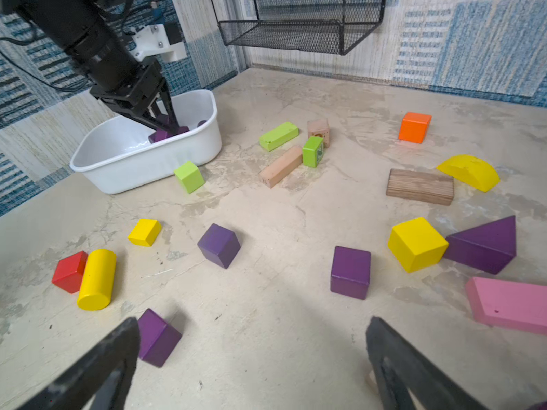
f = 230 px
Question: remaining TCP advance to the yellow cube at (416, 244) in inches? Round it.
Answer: 4

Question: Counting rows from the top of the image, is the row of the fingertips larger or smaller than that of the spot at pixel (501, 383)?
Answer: Smaller.

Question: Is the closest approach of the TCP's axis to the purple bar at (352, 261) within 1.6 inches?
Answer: No.

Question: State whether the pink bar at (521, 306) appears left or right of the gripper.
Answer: right

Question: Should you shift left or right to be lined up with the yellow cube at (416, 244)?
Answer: right

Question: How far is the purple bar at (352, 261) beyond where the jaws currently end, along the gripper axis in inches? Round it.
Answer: 4

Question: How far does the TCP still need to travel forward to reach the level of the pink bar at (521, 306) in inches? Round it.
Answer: 2

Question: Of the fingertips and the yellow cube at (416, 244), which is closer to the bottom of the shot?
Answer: The fingertips.

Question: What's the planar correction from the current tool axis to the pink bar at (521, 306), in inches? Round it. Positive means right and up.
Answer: (7, -2)

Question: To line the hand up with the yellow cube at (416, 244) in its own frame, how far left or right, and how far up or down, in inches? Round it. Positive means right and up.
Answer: (5, -1)

